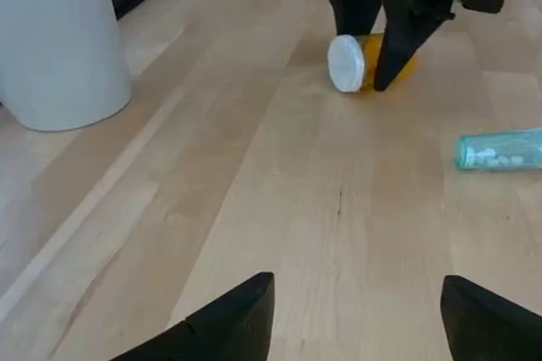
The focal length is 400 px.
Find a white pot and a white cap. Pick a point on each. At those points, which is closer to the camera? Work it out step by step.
White pot: pixel (38, 47), depth ≈ 27.1 cm
White cap: pixel (347, 55), depth ≈ 32.6 cm
Comparison: 27.1 < 32.6
Closer: white pot
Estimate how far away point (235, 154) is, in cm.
29.4
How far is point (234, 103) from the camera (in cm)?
34.6
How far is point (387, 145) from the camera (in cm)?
29.8
